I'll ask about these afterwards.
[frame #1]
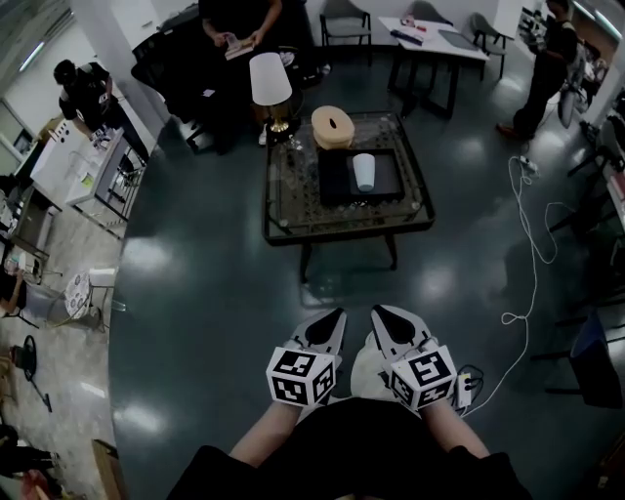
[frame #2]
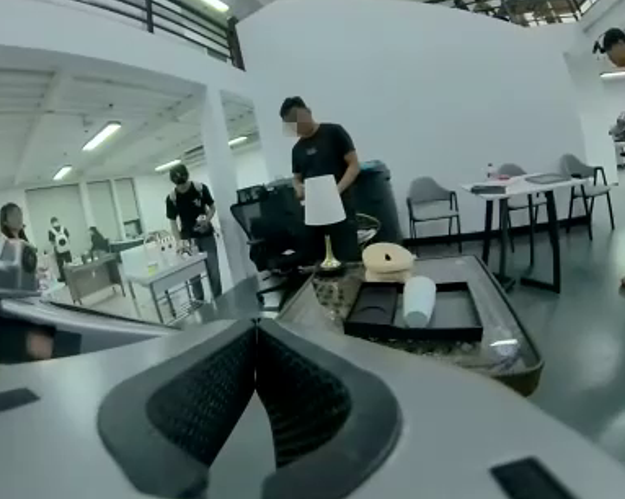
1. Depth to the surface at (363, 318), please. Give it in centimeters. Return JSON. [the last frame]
{"answer_cm": 63}
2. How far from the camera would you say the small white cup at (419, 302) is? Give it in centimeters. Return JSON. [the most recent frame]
{"answer_cm": 58}
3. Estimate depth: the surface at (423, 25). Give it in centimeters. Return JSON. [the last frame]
{"answer_cm": 211}
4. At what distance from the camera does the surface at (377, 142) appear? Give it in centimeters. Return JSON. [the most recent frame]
{"answer_cm": 273}
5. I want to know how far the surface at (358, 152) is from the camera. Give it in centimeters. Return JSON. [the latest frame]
{"answer_cm": 282}
